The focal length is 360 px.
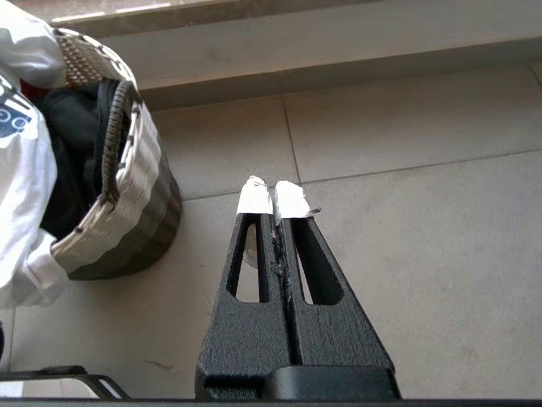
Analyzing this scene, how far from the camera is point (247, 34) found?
700 mm

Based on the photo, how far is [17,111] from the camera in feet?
1.239

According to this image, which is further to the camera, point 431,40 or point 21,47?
point 431,40

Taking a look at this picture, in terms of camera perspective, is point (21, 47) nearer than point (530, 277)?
Yes

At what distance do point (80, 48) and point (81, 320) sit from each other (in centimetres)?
47.0

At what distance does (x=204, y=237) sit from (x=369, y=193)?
0.336 meters

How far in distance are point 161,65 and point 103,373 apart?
0.594 meters

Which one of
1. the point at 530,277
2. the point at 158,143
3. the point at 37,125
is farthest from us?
the point at 530,277

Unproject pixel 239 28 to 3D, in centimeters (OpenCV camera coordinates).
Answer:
(-6.1, -33.1, 69.1)

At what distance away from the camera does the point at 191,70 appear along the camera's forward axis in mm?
746

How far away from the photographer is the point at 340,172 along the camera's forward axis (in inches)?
29.61

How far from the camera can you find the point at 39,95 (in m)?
0.479

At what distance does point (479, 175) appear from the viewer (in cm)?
75.6

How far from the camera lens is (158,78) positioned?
752mm

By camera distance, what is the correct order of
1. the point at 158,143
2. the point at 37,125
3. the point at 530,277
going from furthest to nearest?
1. the point at 530,277
2. the point at 158,143
3. the point at 37,125

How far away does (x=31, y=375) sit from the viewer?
1.331ft

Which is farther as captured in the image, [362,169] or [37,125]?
[362,169]

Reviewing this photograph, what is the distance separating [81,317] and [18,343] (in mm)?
118

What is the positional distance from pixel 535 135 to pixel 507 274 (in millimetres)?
305

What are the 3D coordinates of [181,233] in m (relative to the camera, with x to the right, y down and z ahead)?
(-0.178, 0.060, 0.709)

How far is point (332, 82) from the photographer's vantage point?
0.822 metres

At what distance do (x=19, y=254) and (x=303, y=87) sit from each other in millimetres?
647

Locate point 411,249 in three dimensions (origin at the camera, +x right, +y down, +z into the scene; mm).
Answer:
(258, 86, 701)
